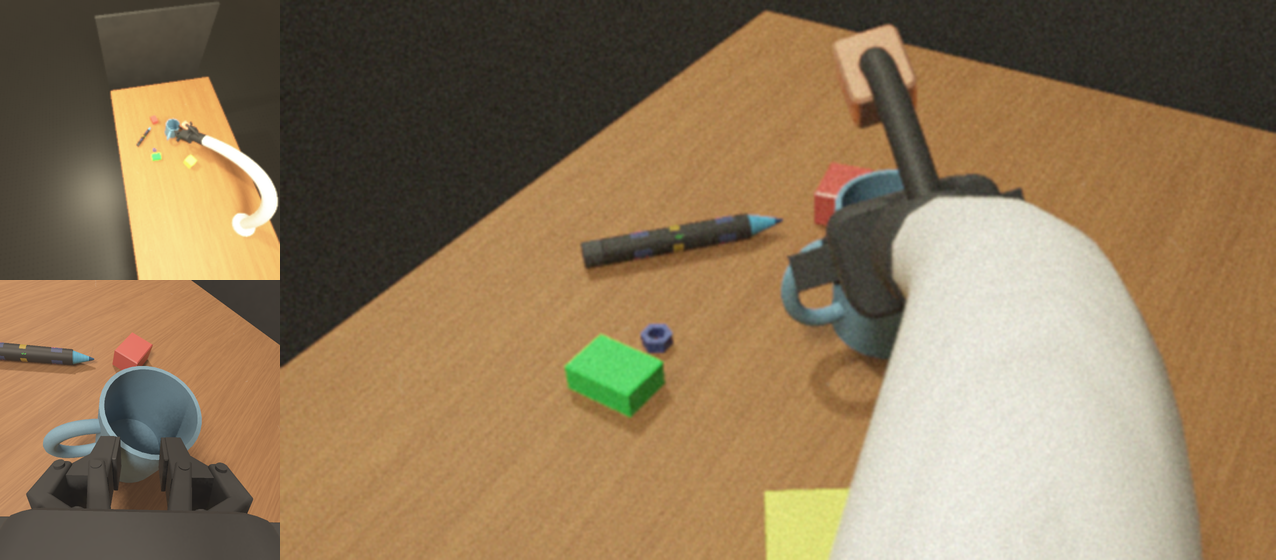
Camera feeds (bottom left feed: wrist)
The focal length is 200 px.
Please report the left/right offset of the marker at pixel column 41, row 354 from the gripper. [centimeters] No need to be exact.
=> 10 to the left
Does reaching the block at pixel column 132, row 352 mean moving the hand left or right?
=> left
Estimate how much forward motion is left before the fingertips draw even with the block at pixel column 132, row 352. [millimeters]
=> 144
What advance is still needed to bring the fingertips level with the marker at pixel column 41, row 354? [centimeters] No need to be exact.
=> 12
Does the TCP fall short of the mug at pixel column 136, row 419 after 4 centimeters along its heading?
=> Yes.
